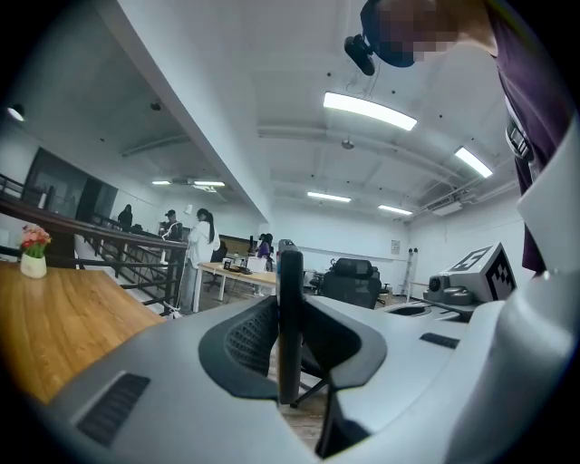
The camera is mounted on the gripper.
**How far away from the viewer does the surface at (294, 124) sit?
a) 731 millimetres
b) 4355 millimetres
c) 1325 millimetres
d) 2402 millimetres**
d

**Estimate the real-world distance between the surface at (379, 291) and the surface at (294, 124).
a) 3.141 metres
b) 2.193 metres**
a

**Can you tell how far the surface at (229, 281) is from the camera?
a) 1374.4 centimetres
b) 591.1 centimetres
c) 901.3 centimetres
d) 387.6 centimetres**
d

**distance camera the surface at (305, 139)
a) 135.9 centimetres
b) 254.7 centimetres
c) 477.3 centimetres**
b

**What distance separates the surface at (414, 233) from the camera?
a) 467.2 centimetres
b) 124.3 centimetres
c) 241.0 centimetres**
a

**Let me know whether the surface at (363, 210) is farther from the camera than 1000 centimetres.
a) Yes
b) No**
b

